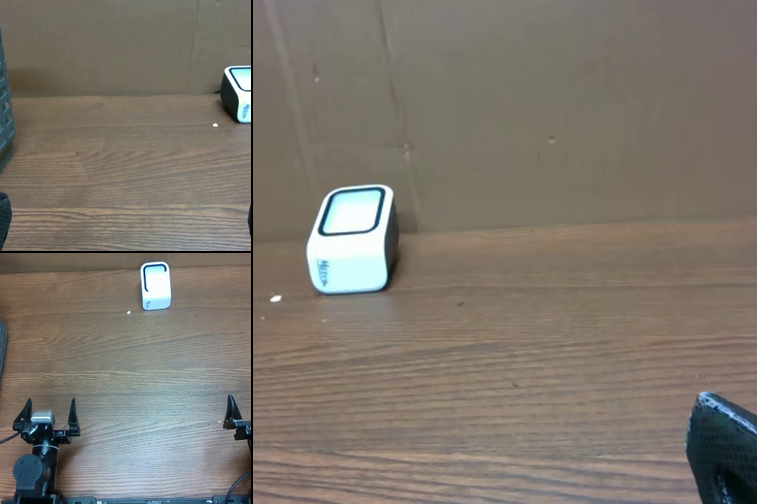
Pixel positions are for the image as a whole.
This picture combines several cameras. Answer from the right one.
How far apart are the point at 571,157 and the brown cardboard wall at 584,114 in real space, point to point (cm)? Number only.
5.6
How far apart are the point at 345,169 and the point at 753,105 in real space, point to point (cm)? Number only.
52.0
How far apart are the point at 287,30 and the point at 713,325 in real space, point to point (cm)? Number only.
58.2
How far apart are the point at 277,270 and the point at 617,186 in real space, point to point (cm)? Number only.
46.1
Give me the range from the camera to the brown cardboard wall at 584,114. Give it in cm. Number only.
57.1
What's the camera depth reading for the point at 571,157 (cm)? Number only.
59.4
